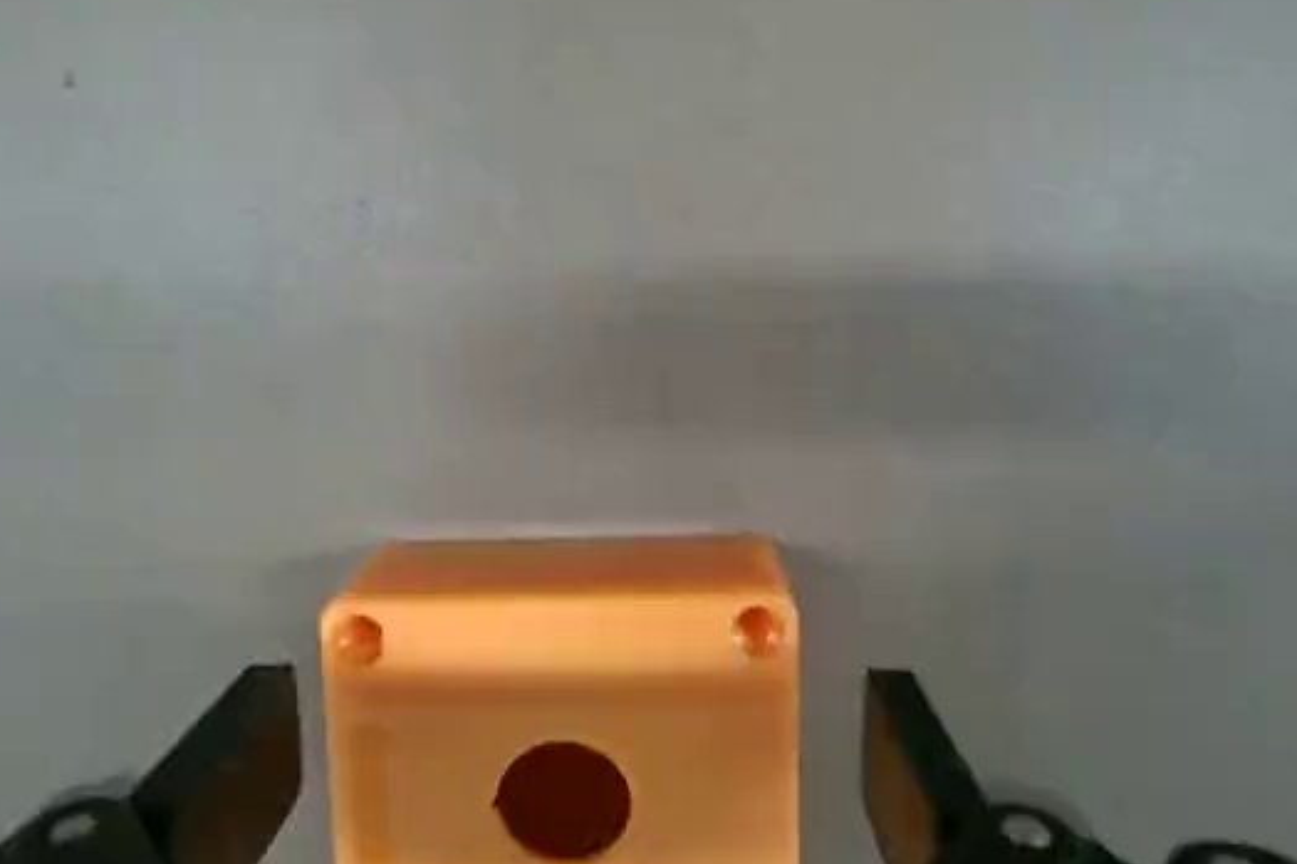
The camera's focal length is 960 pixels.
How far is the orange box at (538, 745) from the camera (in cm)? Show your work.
Actual size ≈ 7.6 cm
Opposite edges: (330, 745), (795, 745)
Size in pixels = 795 - 330 = 465 px
Depth = focal length × actual size / size in pixels = 960 × 7.6 / 465 = 15.7 cm
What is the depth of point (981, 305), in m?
0.182
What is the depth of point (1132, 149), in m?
0.179
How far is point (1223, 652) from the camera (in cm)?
19.0
